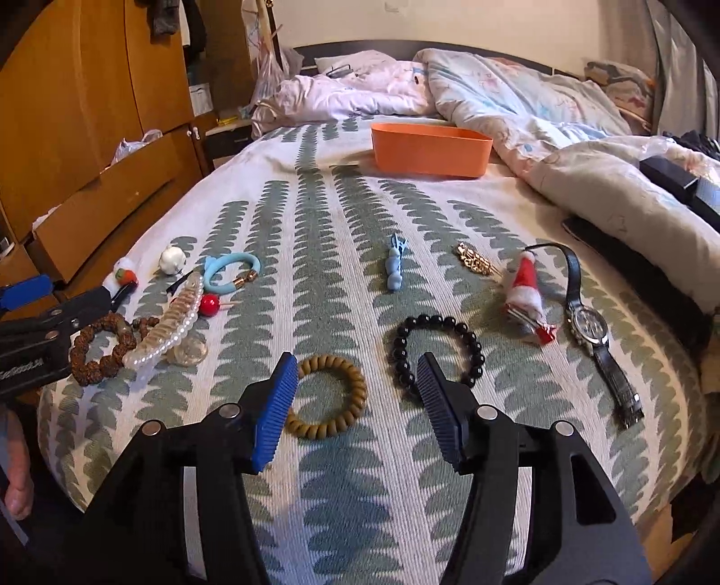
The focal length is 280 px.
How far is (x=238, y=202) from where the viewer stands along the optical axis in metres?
0.413

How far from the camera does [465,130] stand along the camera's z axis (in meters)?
0.457

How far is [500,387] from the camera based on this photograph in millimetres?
156

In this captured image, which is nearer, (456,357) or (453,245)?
(456,357)

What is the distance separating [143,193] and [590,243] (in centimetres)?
137.2

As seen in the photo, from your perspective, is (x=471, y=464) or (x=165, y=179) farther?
(x=165, y=179)

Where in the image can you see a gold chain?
[475,264]

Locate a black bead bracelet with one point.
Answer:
[437,353]

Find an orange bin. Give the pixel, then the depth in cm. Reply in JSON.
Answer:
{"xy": [430, 149], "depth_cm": 37.1}

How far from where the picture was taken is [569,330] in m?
0.171

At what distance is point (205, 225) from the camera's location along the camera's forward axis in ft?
1.203

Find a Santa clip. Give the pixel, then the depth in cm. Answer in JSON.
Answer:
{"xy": [529, 297], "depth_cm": 16.9}

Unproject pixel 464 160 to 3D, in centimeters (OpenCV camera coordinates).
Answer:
(17.0, -20.0, 38.0)

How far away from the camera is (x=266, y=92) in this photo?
113.4cm

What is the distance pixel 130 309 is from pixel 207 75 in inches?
79.68

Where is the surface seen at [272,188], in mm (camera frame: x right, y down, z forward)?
(-145, -174, 449)

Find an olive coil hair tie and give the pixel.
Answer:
[331, 396]

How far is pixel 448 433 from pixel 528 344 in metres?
0.140

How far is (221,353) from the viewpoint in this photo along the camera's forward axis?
0.651 feet

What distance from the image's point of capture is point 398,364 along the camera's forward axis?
172 millimetres

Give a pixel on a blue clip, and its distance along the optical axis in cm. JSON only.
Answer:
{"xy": [395, 269], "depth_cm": 22.4}

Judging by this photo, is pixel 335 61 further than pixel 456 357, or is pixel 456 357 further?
pixel 335 61

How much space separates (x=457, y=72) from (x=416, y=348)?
122.0 centimetres
